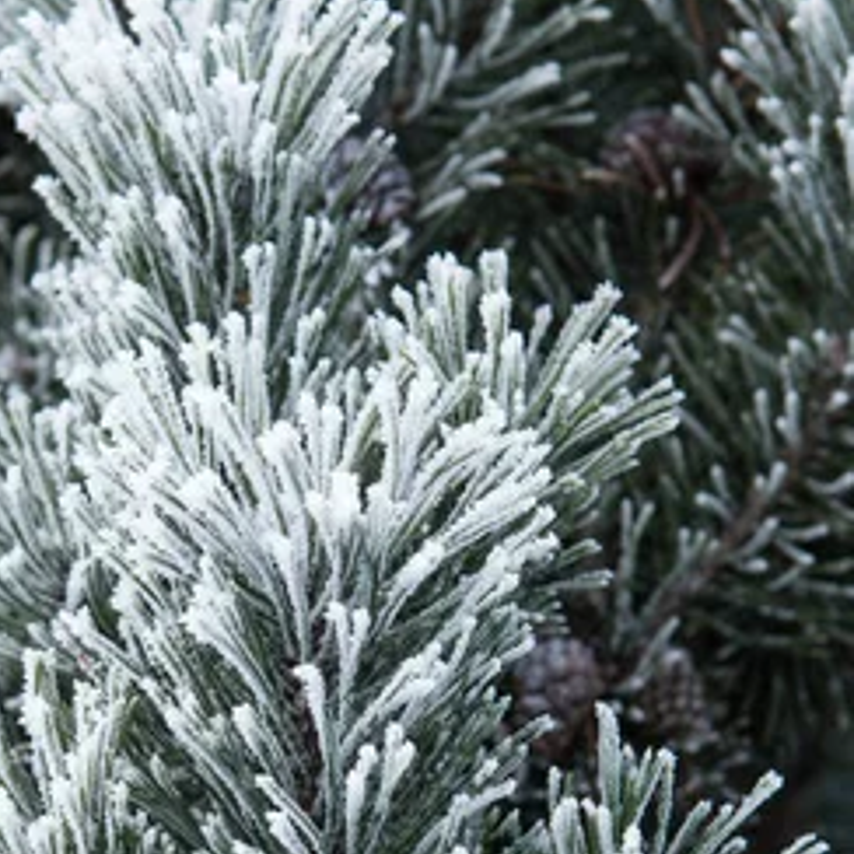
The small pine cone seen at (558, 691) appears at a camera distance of 823 millimeters.
